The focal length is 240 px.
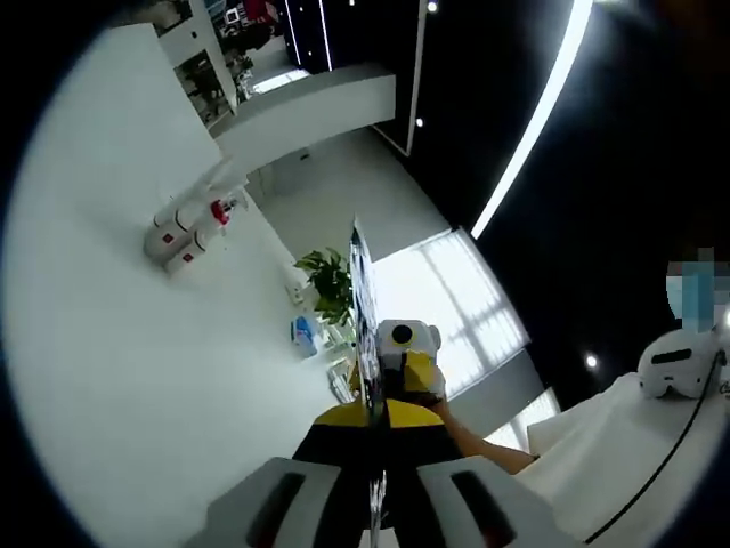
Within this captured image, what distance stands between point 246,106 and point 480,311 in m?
3.559

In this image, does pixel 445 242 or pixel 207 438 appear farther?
pixel 445 242

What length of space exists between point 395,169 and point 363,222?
1.007m

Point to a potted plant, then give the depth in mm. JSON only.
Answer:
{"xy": [329, 280], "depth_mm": 1099}

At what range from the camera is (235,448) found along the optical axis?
0.798 feet

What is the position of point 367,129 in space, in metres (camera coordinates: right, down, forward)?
(-0.122, -2.632, 3.340)

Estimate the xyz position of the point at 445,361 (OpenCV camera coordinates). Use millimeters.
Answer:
(740, 755, 2398)

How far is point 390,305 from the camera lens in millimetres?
2562

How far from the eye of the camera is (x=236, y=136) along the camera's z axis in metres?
1.833

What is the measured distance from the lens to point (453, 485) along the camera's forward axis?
0.152 ft

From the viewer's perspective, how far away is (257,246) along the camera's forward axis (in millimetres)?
866

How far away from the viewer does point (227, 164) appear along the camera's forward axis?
24.6cm

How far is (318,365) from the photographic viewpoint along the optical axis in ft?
3.198

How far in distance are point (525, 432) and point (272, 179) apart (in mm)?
4691

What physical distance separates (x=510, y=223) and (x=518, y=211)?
200 mm

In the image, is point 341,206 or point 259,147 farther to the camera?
point 341,206

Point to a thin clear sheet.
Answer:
(361,308)

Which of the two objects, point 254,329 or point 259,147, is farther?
point 259,147

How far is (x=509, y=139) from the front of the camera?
1.766 m
